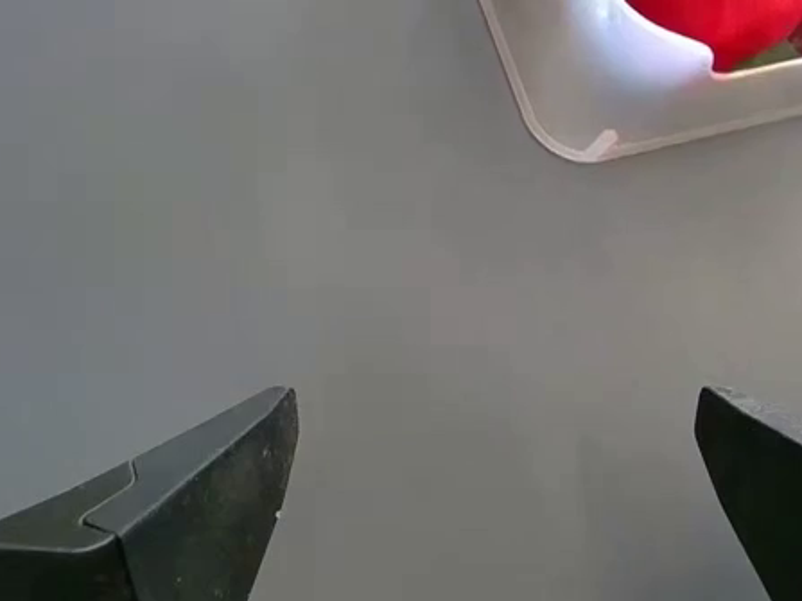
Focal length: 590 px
(1) The white tray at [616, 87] within 100 millimetres of the fingers' ends?
Solution: no
